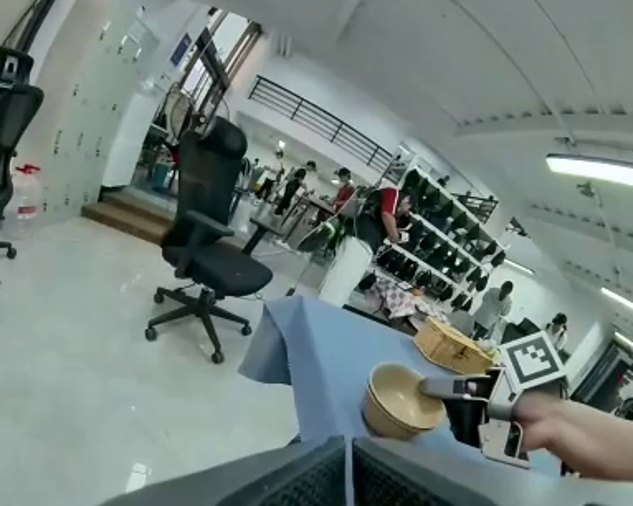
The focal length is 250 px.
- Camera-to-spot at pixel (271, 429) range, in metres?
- 1.03 meters.
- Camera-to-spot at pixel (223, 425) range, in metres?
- 0.95 meters.
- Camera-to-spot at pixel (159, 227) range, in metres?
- 2.60 meters.
